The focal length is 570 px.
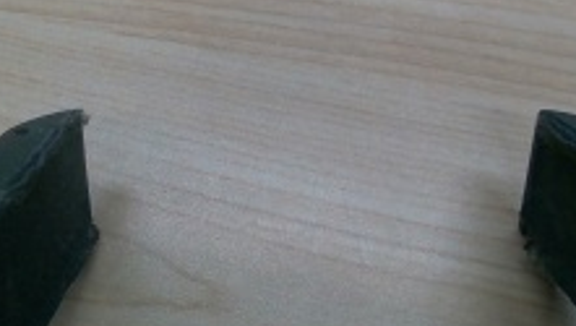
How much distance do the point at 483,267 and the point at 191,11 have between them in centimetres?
7.9

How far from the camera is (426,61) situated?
121 millimetres

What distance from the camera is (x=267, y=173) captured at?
109mm

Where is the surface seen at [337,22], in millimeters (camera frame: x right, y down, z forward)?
(11, -31, 124)

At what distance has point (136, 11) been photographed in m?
0.123

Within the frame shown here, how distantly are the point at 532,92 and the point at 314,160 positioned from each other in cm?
4.9

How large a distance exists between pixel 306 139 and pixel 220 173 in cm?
1.8

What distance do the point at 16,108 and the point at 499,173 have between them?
0.097m

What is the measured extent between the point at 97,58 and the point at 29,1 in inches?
0.93

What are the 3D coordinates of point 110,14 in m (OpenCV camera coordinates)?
(-0.040, -0.033, 0.123)

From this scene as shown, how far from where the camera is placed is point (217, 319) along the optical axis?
9.9 cm

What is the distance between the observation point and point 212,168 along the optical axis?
0.109 m

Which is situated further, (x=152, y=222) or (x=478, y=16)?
(x=478, y=16)

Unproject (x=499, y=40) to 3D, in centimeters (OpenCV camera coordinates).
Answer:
(4.6, -2.7, 12.4)

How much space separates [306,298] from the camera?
10.1 centimetres

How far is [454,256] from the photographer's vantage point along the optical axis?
105 mm

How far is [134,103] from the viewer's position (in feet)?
0.375

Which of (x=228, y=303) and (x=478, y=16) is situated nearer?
(x=228, y=303)

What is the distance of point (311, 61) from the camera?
0.120 m

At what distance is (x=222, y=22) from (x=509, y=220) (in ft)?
0.232
